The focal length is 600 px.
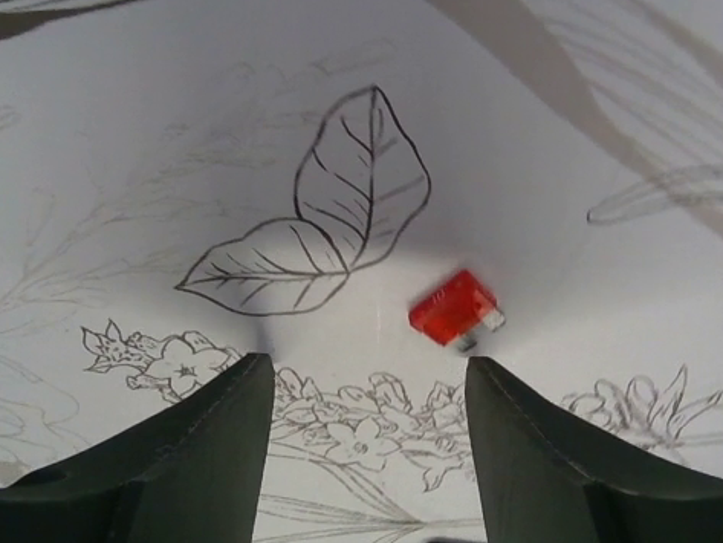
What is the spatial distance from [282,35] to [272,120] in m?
0.016

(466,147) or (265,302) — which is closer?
(466,147)

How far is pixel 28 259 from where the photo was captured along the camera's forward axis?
0.458ft

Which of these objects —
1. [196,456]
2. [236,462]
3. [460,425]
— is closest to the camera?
[196,456]

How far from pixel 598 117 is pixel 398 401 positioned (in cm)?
8.8

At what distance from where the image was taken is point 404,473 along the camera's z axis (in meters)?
0.179

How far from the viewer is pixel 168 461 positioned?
8.1 centimetres

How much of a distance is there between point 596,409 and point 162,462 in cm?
12.7

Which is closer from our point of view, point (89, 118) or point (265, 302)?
point (89, 118)

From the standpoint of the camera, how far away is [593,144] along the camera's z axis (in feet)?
0.413

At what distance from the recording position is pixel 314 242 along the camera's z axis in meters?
0.138

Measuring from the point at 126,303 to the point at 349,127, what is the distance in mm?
70

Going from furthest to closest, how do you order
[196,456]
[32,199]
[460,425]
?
[460,425], [32,199], [196,456]

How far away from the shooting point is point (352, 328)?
0.493 ft

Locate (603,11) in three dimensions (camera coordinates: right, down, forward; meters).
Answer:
(0.045, -0.049, 0.113)

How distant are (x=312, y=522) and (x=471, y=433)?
8.1 centimetres

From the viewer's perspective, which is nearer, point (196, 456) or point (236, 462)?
point (196, 456)

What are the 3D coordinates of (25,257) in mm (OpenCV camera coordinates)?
(-78, -3, 140)

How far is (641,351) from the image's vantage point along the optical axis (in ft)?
0.509

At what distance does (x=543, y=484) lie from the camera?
0.077 m

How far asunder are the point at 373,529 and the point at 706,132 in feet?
0.492

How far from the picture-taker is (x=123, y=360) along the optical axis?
0.510 ft

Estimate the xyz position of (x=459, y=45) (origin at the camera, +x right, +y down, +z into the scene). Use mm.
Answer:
(19, -43, 116)
